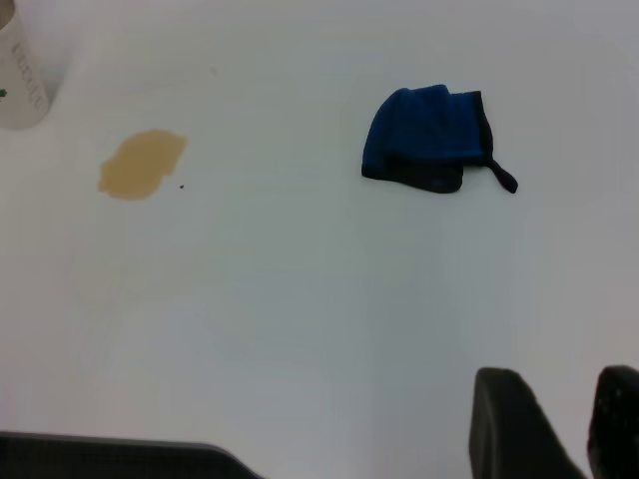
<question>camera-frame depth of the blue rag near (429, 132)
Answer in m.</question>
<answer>Looks like 0.613 meters.</answer>
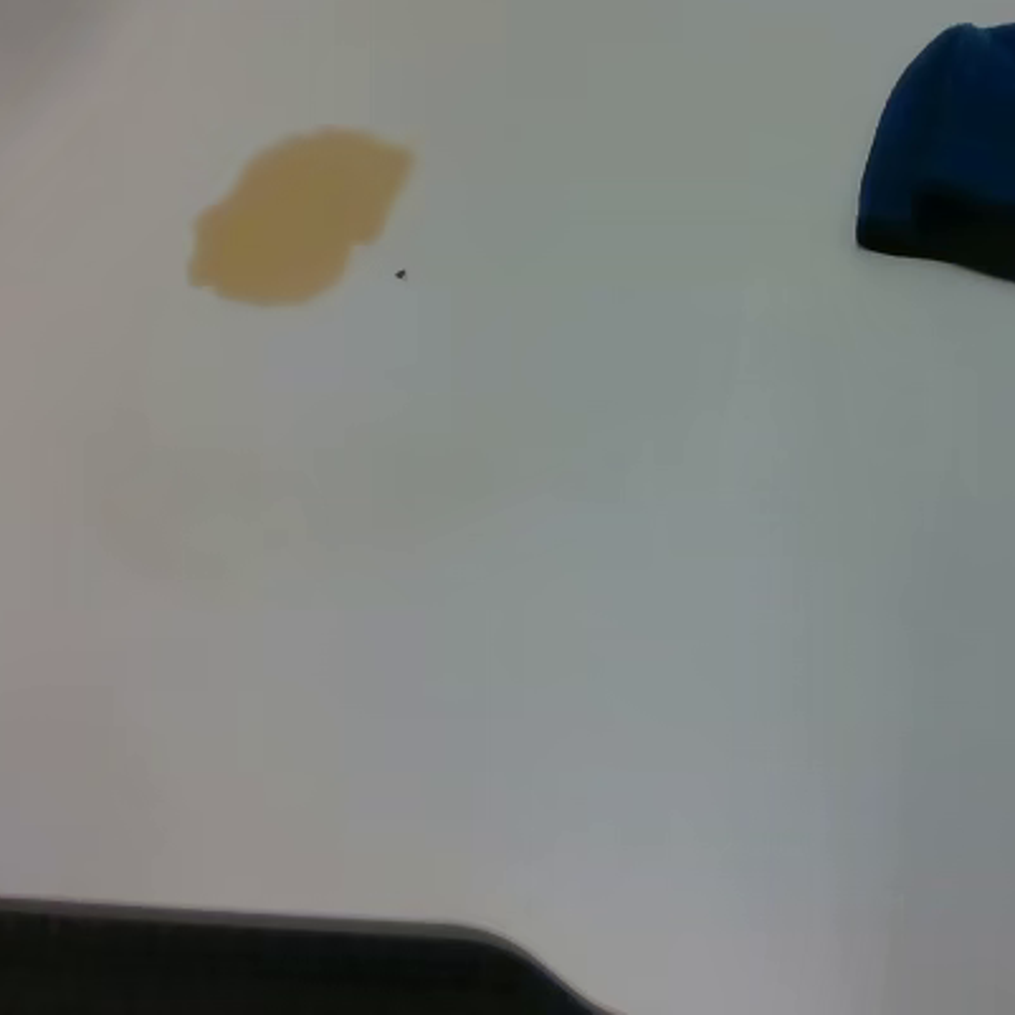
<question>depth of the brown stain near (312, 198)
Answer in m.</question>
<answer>Looks like 0.628 meters.</answer>
